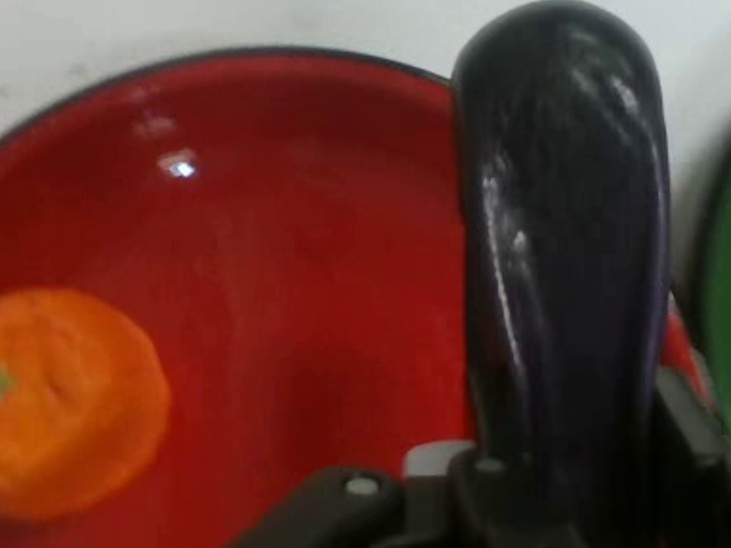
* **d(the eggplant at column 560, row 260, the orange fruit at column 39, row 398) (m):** 0.181
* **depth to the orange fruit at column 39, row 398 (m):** 0.302
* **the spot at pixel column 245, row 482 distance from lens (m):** 0.332
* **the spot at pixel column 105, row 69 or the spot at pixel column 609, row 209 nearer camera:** spot at pixel column 609, row 209
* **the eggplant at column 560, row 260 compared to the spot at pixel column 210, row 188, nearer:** eggplant at column 560, row 260
